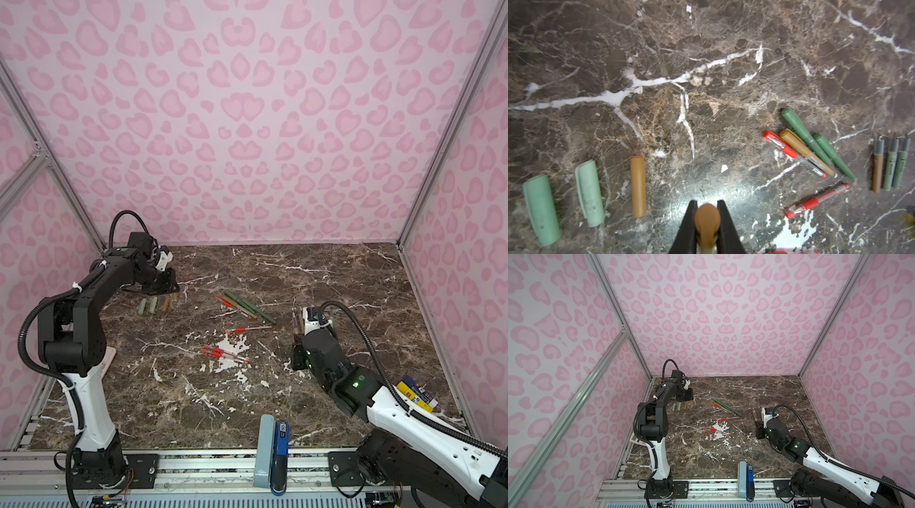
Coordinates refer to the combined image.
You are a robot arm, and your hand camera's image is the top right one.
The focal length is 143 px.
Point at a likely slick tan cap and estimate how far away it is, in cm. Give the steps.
Pixel: (707, 220)
Endpoints: (696, 228), (719, 228)
Apparent span = 719 - 696 = 23 px
True span ≈ 1.1 cm
Depth = focal length × true span / apparent span = 143 × 1.1 / 23 = 6.8 cm
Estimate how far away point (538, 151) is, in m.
0.123
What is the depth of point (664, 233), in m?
0.168
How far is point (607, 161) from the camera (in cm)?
14.1
